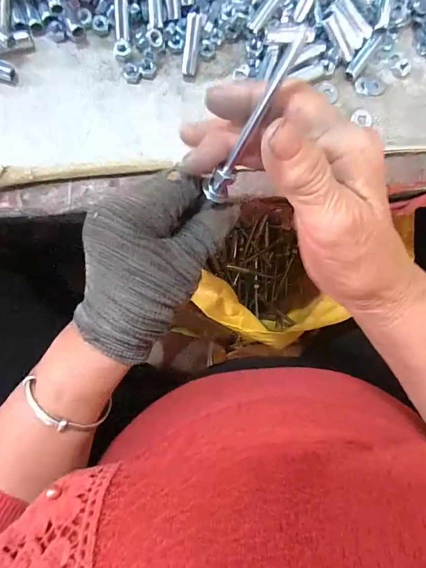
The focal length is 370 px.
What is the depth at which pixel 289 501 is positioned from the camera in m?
0.193

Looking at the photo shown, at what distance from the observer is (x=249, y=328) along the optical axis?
384 mm

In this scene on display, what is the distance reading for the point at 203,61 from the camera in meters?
0.316

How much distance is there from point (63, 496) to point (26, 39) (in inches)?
13.14

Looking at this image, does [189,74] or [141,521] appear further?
[189,74]

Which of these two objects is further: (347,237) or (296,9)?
(296,9)

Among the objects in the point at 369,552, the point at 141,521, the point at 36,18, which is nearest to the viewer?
the point at 369,552

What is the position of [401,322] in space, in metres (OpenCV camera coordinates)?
(0.110, 0.022, 0.220)

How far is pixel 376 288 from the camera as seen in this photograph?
7.77 inches

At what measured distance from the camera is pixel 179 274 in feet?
0.737

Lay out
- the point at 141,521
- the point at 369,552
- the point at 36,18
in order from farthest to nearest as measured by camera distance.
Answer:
the point at 36,18, the point at 141,521, the point at 369,552

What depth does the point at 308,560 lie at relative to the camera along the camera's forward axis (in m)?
0.165

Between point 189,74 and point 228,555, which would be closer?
point 228,555

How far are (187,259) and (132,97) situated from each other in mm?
171

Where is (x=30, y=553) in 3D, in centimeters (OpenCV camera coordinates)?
(-8.7, 12.8, 17.7)

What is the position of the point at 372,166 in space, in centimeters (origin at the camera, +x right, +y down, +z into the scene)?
(7.7, -5.7, 18.2)

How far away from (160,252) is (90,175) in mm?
132

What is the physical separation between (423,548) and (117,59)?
371mm

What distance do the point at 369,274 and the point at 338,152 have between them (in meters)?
0.062

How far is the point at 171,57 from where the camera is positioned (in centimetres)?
31.3

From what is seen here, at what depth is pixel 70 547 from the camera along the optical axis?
175mm

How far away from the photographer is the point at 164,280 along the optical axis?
21.9 centimetres

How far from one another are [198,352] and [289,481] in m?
0.255
